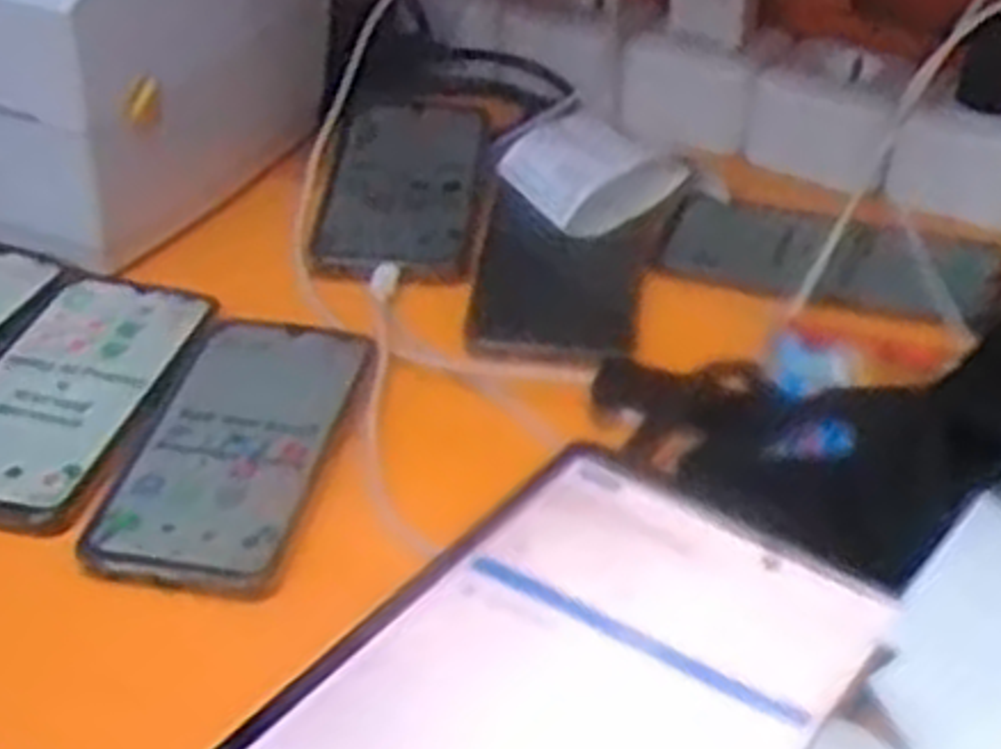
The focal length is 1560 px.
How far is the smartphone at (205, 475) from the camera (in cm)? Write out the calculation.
Edge pixels: (281, 324), (165, 587)
Real span across the view: about 12.1 cm
Span in the image = sqrt((281 - 165)^2 + (587 - 324)^2) = 287 px
Depth = focal length * real span / span in the image = 1560 * 12.1 / 287 = 65.8 cm
